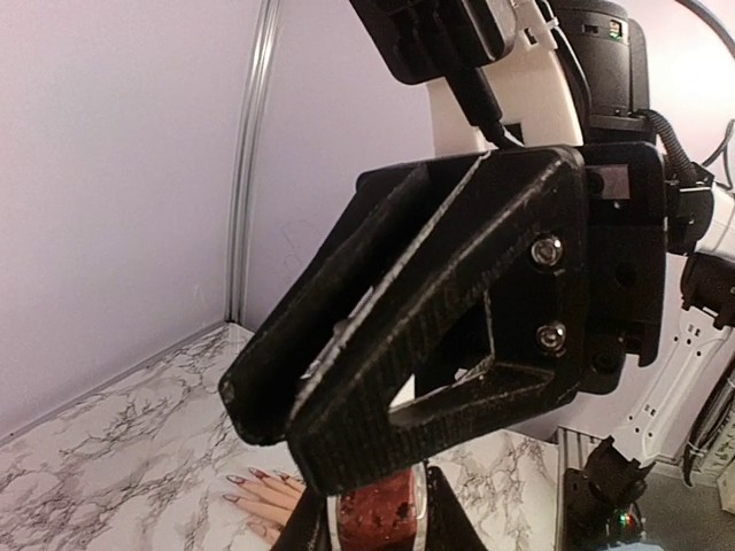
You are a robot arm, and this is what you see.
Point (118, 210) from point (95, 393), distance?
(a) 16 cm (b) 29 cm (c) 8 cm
b
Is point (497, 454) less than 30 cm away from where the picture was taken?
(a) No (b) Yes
a
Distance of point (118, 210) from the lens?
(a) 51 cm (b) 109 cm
a
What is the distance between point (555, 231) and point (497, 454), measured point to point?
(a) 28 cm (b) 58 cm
b
